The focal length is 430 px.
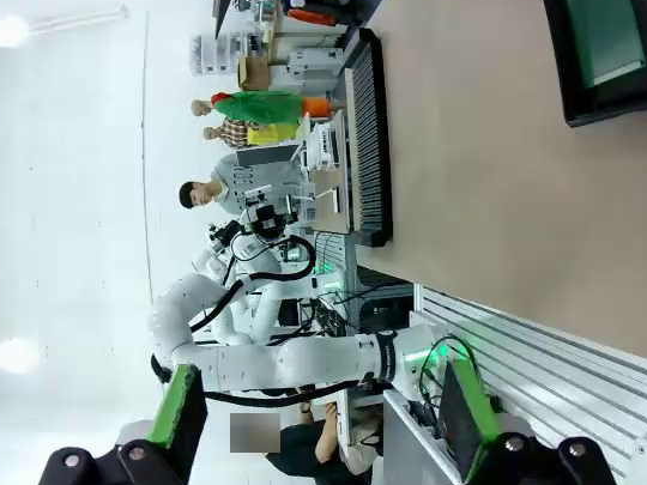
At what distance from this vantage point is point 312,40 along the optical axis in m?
4.988

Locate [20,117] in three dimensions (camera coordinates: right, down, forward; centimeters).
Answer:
(-405.2, -170.7, 463.5)

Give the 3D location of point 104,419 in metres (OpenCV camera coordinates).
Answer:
(-2.809, 2.284, 4.743)

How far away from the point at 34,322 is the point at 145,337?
164.5 cm

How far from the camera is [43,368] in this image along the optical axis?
16.340ft

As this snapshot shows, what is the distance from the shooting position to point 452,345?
0.950 meters

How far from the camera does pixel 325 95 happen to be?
5751 mm

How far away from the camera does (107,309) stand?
5227mm

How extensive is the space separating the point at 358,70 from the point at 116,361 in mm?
5594

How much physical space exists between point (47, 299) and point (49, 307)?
0.104 m

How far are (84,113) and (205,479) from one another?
463.8cm

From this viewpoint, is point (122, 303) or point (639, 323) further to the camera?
point (122, 303)

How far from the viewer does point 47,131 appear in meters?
4.770

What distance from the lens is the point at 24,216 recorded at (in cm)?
478.4

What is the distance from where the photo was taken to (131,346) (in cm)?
535.2

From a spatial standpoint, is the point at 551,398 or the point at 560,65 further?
the point at 551,398

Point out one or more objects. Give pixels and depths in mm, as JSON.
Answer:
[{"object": "PCB", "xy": [600, 7], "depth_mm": 267}, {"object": "rack", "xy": [367, 134], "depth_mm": 963}]

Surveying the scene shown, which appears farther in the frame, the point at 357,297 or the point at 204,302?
the point at 357,297
